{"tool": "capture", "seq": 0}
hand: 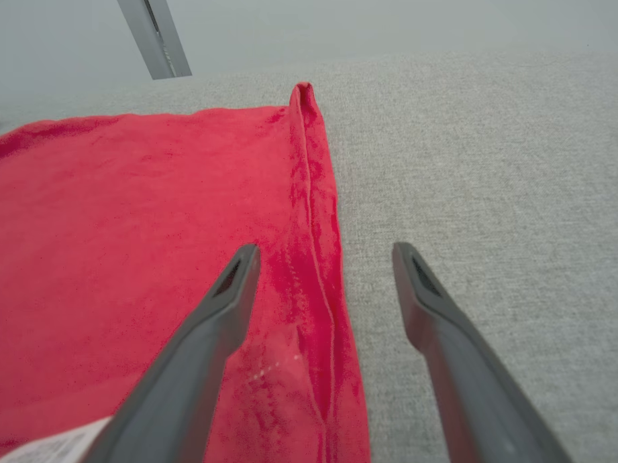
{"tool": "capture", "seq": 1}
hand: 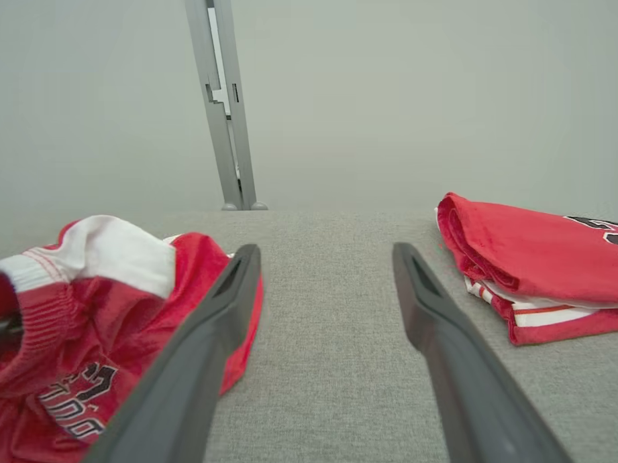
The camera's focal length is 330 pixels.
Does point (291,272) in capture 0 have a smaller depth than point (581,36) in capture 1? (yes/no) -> yes
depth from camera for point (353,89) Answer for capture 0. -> 245 millimeters
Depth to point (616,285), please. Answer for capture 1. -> 252 millimeters
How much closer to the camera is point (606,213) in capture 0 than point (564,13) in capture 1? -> 430 millimeters
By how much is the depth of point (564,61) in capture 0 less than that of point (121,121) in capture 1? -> 461 millimeters
